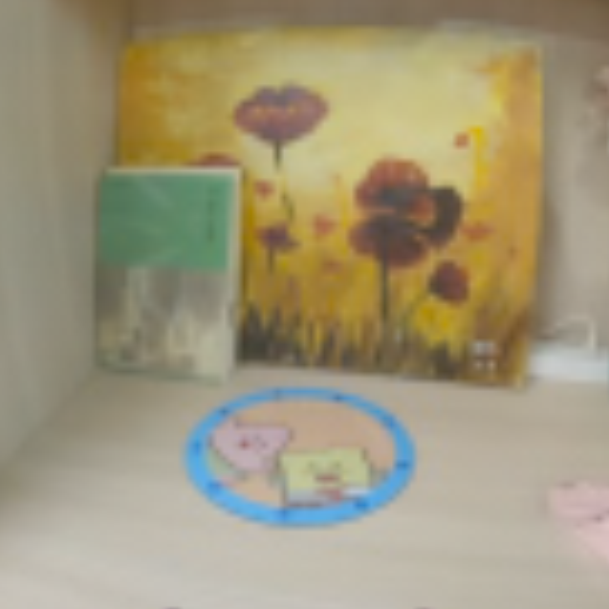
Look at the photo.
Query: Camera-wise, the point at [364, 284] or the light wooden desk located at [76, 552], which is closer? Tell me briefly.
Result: The light wooden desk located at [76, 552] is nearer.
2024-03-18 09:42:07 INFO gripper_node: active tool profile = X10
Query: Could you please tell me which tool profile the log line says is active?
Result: The log line says the active tool profile is X10.
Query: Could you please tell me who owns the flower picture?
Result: Sorry, the photo can't show that.
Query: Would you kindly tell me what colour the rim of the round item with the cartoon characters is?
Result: The rim of the round item is blue.
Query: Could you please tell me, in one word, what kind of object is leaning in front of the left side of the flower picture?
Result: Book
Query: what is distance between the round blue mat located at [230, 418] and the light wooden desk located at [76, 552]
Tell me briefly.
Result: Around 22.5 cm, point to point.
